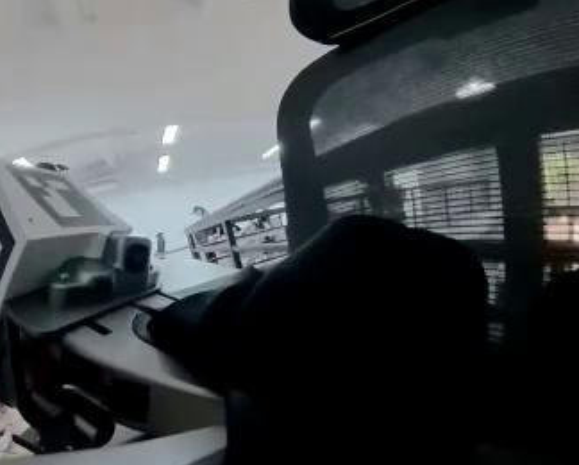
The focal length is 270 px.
is the point at (142, 195) behind the point at (245, 206) depth-wise
=> Yes.
Can you tell how far the point at (170, 158) is from the camera? Measure in mm. A rough figure will do. Answer in a sentence.
=> Looking through the camera, the point at (170, 158) is about 6200 mm away.
The point at (158, 219) is how far from the camera? Measure in mm. A rough figure will do. Answer in a sentence.
=> The camera sees the point at (158, 219) at a depth of 6641 mm.
Checking: how far is the point at (302, 236) from my camera right now? Measure in mm. A rough figure will do. Answer in a sentence.
=> The point at (302, 236) appears at a camera distance of 324 mm.
I'd like the distance from the camera to the point at (388, 49). Measure in mm. A rough figure will do. Answer in a sentence.
=> The point at (388, 49) appears at a camera distance of 248 mm.
Distance from the point at (302, 236) to the point at (245, 206)? Measure in mm. A rough figure will do. Answer in a sentence.
=> The Euclidean distance from the point at (245, 206) to the point at (302, 236) measures 775 mm.
Work out how far the point at (304, 195) is from the camera's viewpoint. Measure in mm. A rough figure will do. Answer in a sentence.
=> The z-distance from the camera to the point at (304, 195) is 327 mm.
For the log: distance between the point at (304, 195) and the point at (142, 195)? Measure in mm. A rough figure will do. Answer in a sentence.
=> The point at (142, 195) lies at a distance from the point at (304, 195) of about 7432 mm.
